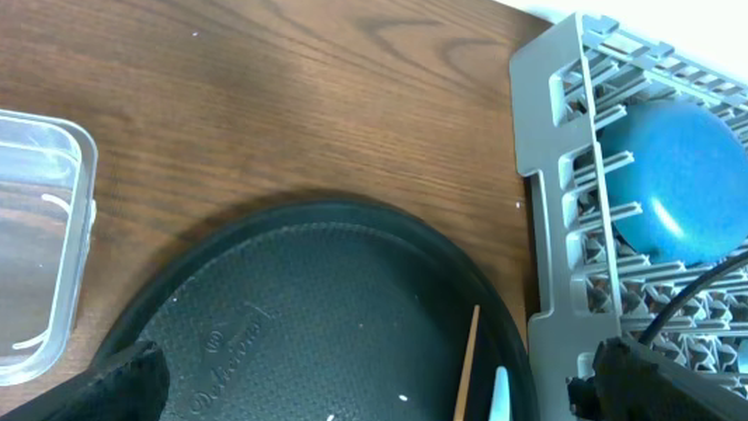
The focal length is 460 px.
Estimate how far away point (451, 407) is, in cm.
39.1
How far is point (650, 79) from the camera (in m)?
0.535
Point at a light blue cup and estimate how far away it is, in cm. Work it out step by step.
Pixel: (691, 181)
Opposite edges: (669, 101), (693, 263)
Span in the image = sqrt((693 - 669)**2 + (263 - 101)**2) = 164 px
True span ~ 17.6 cm
Depth = focal length * true span / span in the image = 460 * 17.6 / 164 = 49.4 cm
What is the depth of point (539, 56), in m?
0.511
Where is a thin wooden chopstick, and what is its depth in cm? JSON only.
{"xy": [472, 334], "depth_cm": 42.0}
